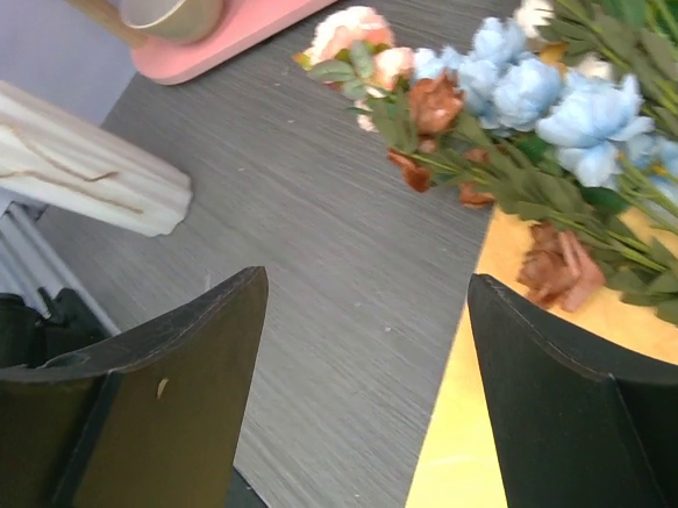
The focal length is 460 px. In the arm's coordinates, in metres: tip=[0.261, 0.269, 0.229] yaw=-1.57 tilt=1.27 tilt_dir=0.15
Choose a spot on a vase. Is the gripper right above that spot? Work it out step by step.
Vase: at (63, 162)
Where the gripper would land: (487, 348)
Gap right in the image ≈ -0.305 m
Gap up in the image ≈ 0.142 m
Image right, in the arm's axes = (cos(yaw), sin(yaw)) = (cos(-1.57), sin(-1.57)) = (0.001, -1.000)
Image up, in the arm's axes = (-sin(yaw), cos(yaw)) = (1.000, 0.001)
Move = gap right × image right + gap up × image up = -0.305 × (0.001, -1.000) + 0.142 × (1.000, 0.001) = (0.142, 0.305) m
Target = tip + move = (0.261, 0.269) + (0.142, 0.305) = (0.403, 0.574) m
Distance to move = √(0.142² + 0.305²) = 0.336 m
Lined up (within 0.02 m)? 0.336 ≥ 0.02, so no
